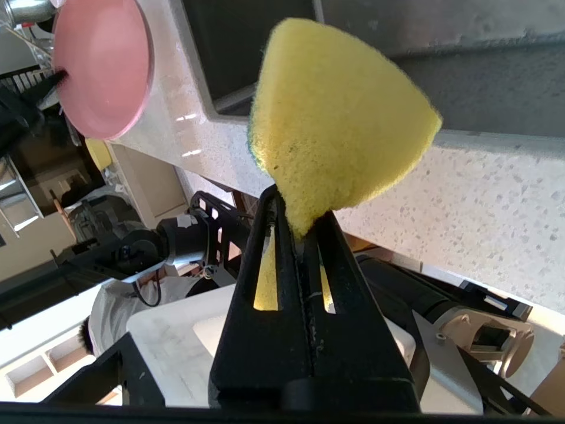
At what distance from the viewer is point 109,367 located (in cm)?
33.9

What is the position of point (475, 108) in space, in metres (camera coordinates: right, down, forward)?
(0.137, -0.073, 0.279)

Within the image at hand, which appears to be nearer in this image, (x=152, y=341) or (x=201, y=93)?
(x=152, y=341)

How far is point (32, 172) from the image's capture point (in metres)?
1.34

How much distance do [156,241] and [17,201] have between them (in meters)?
1.05

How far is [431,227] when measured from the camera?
0.921 ft

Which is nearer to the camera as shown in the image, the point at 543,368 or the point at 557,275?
the point at 557,275

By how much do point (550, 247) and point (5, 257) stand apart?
422.2 cm

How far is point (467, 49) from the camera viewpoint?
0.40m

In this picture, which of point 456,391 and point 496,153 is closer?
point 496,153

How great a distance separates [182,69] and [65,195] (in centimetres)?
119.4

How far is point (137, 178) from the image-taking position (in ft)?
4.42

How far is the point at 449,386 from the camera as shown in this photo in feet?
1.16

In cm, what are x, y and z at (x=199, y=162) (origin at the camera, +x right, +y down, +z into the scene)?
(-13.5, -8.0, 61.1)

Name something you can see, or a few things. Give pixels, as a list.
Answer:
- sponge (336, 117)

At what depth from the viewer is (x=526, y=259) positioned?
0.23 metres

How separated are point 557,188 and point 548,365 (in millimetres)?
1234

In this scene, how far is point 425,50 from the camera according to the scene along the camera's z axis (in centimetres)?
43.9
